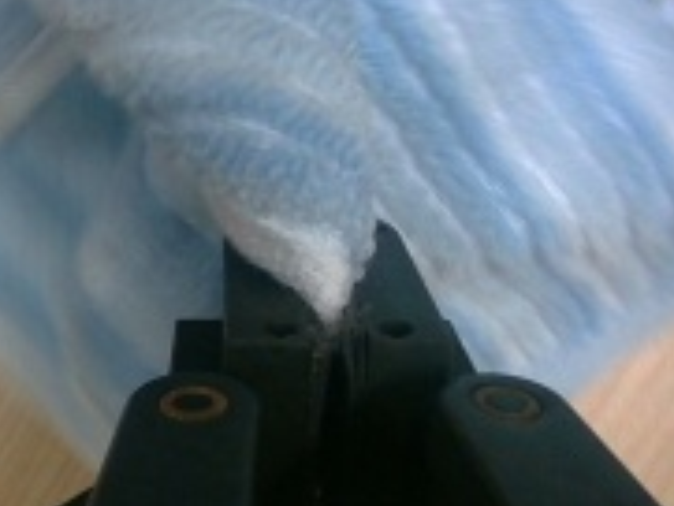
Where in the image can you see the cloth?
(333, 83)

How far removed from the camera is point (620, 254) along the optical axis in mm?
163

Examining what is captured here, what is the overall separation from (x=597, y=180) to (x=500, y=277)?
0.082 feet

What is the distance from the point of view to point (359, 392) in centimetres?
8.2

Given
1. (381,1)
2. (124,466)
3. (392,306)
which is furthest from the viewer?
(381,1)

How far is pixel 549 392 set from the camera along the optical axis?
78 millimetres

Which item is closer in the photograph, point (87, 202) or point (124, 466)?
point (124, 466)

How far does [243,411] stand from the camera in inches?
2.86

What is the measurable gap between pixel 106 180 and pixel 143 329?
3.1 centimetres

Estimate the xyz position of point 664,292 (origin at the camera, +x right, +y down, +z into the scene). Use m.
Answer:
(0.062, 0.008, 0.166)

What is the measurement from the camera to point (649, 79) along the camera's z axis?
0.16 m

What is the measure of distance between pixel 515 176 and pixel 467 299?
0.084 ft

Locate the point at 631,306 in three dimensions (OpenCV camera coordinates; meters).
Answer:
(0.056, 0.010, 0.166)

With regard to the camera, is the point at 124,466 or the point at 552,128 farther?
the point at 552,128

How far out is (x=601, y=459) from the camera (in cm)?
6.8

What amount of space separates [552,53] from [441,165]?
0.094 ft

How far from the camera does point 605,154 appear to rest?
0.524 feet

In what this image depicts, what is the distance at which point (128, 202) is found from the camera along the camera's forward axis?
157 mm
